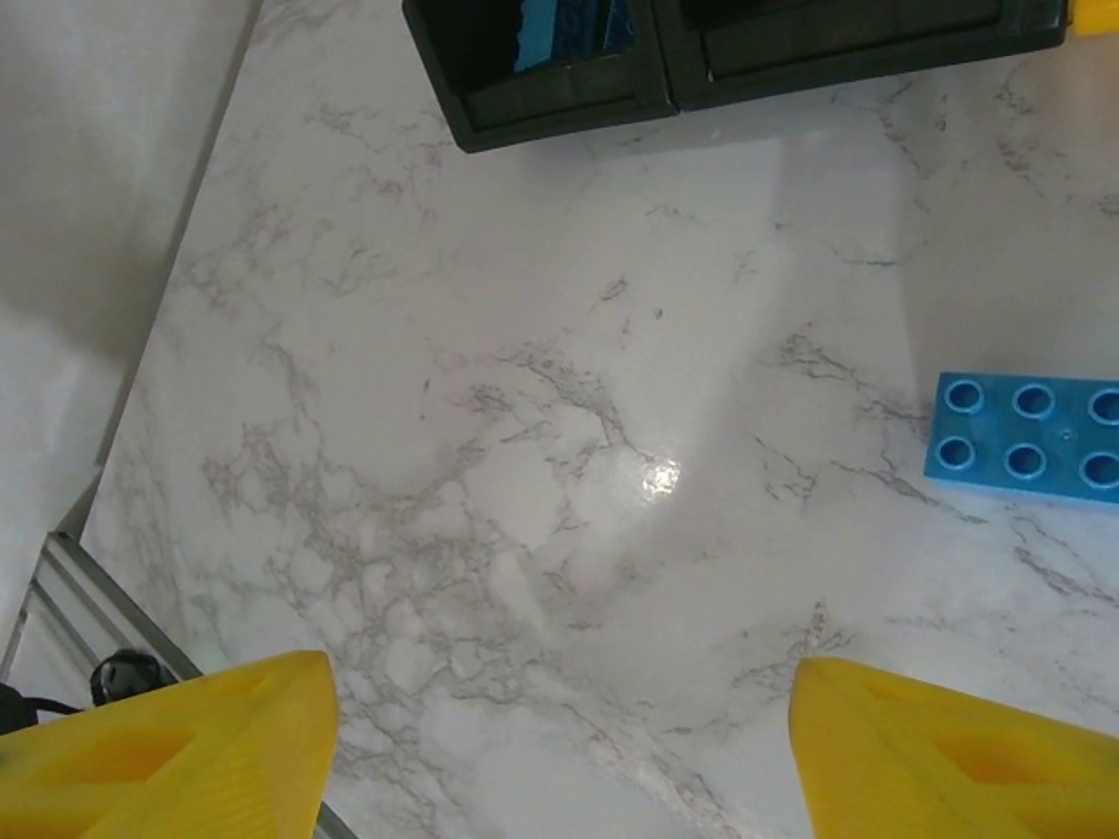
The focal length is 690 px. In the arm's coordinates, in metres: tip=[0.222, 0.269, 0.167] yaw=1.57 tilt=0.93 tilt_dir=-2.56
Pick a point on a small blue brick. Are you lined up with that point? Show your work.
Small blue brick: pixel (1039, 436)
Going straight down, the gripper lands at: (859, 665)
Error right in the image: about 0.057 m
Error up in the image: about 0.058 m
Image right, in the arm's axes = (cos(yaw), sin(yaw)) = (cos(1.57), sin(1.57)) = (0.001, 1.000)
Image up, in the arm's axes = (-sin(yaw), cos(yaw)) = (-1.000, 0.001)
Move = error right * image right + error up * image up = 0.057 * (0.001, 1.000) + 0.058 * (-1.000, 0.001) = (-0.058, 0.057) m
New position = tip + move = (0.222, 0.269) + (-0.058, 0.057) = (0.164, 0.326) m
Length of the move = sqrt((-0.058)^2 + 0.057^2) = 0.081 m
Lined up (within 0.02 m)? 0.081 >= 0.02, so no
